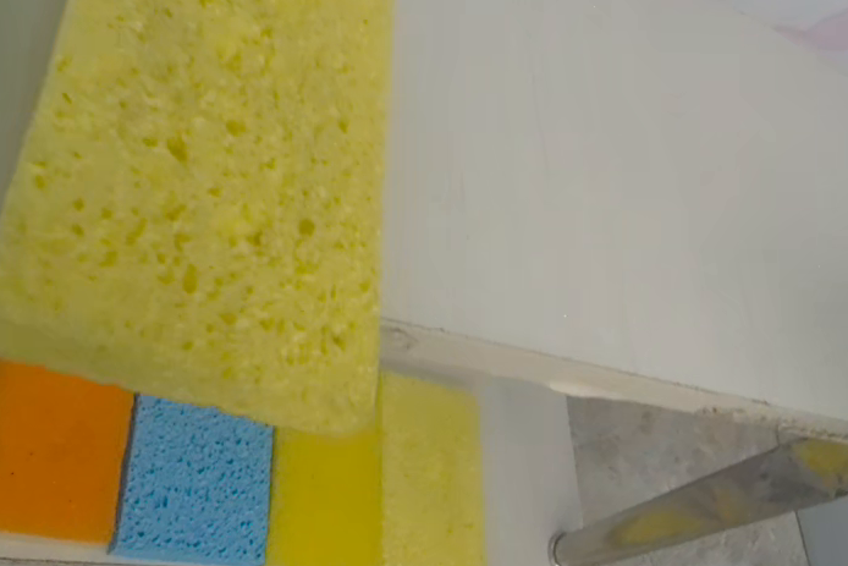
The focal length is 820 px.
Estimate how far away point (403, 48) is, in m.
0.248
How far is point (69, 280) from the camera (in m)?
0.147
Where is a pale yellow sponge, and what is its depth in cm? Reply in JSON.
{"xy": [201, 142], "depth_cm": 17.6}
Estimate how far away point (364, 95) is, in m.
0.209
